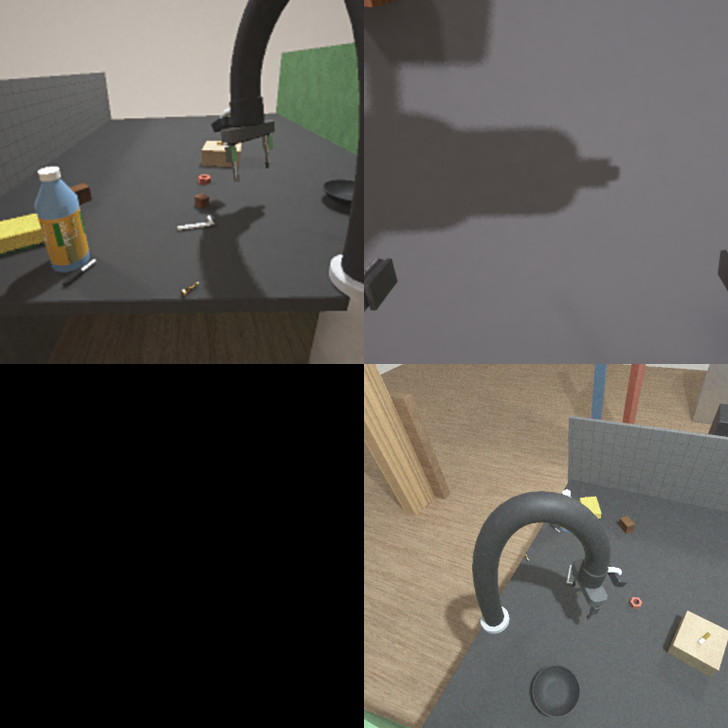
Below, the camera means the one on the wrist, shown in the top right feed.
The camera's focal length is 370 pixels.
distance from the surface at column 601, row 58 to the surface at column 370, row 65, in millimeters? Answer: 109 millimeters.
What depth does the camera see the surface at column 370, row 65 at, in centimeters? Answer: 18.0 centimeters.
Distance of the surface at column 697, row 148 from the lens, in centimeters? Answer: 18.9 centimeters.
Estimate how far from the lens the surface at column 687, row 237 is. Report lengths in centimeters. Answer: 22.1 centimeters.
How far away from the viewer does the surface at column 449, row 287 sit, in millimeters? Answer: 261 millimeters.
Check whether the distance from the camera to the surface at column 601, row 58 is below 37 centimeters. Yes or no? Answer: Yes.
